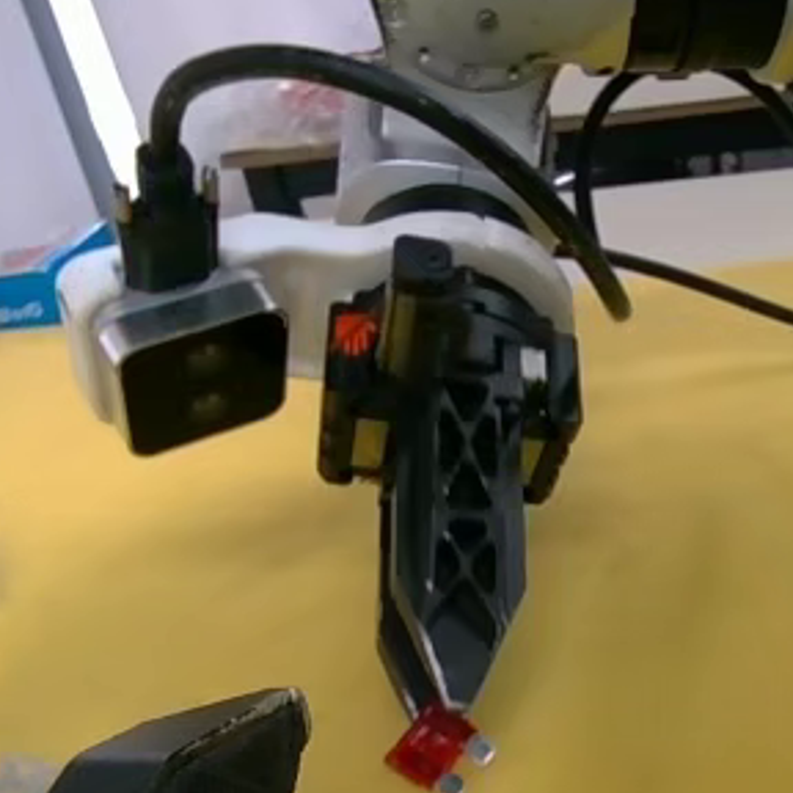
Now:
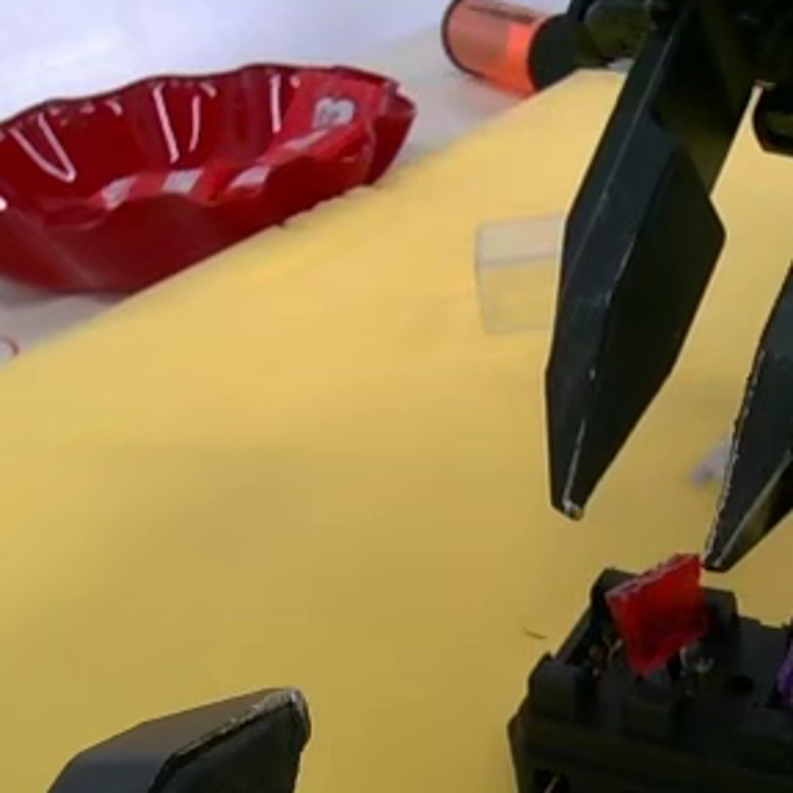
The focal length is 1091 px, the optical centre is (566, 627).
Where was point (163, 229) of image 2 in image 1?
out of view
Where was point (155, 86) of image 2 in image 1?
out of view
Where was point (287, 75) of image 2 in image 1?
out of view
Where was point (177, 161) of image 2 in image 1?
out of view
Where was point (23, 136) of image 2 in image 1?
out of view
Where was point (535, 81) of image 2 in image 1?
out of view
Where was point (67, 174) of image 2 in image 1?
out of view
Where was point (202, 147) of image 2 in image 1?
out of view
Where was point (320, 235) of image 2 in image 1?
out of view
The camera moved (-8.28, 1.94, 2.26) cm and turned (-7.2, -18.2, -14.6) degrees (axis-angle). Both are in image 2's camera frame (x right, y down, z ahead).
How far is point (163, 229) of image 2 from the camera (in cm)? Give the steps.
Same point in image 1: out of view, so can't triangulate
Depth by eye ~ 42.5 cm
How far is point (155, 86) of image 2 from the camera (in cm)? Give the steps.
Same point in image 1: out of view, so can't triangulate
Depth by eye ~ 56.0 cm
